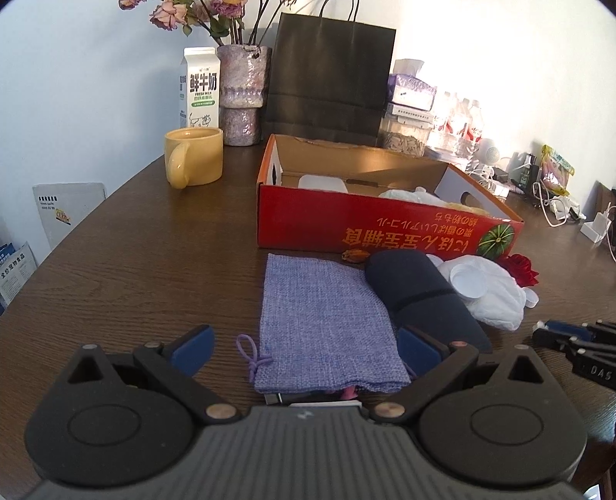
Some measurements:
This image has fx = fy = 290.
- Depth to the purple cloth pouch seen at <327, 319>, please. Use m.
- It's 0.207 m away.
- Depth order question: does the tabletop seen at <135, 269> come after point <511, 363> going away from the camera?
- Yes
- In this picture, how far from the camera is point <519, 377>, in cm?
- Close to 7.2 cm.
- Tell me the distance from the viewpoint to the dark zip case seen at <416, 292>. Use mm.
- Close to 221 mm.
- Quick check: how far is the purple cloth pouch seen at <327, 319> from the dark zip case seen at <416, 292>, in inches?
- Best guess: 3.0 in.
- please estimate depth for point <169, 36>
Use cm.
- Close to 52.6 cm.
